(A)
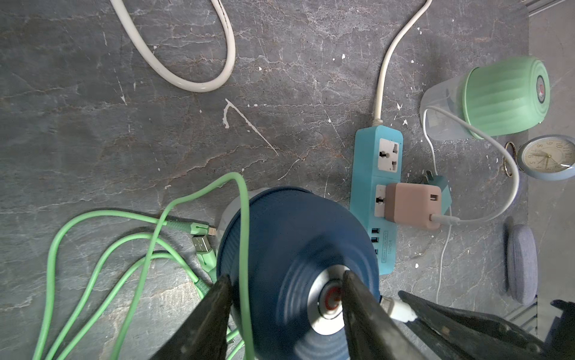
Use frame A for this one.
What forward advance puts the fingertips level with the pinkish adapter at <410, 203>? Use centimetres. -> 10.4 centimeters
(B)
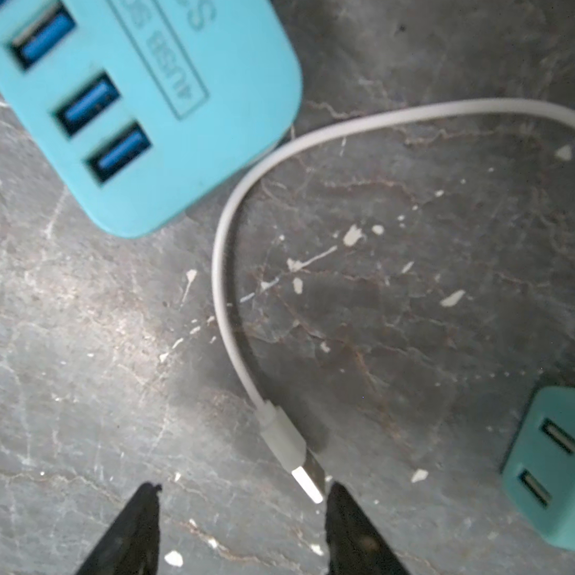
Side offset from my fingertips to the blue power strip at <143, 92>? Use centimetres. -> 2.0 centimeters to the left
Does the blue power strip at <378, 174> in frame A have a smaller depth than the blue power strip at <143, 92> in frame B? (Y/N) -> N
